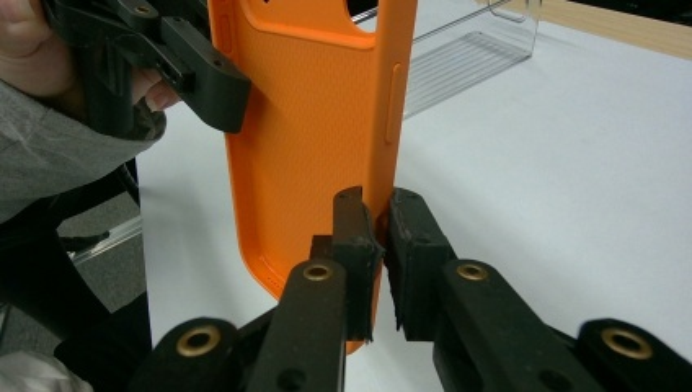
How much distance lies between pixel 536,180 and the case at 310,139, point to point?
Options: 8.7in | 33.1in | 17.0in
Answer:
8.7in
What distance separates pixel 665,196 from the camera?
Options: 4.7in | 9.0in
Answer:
9.0in
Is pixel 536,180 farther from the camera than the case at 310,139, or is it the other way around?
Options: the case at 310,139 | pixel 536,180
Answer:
pixel 536,180
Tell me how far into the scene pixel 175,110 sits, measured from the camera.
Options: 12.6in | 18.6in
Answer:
18.6in
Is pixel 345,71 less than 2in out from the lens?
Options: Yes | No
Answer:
No
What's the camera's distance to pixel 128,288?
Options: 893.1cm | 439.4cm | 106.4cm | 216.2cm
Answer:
106.4cm
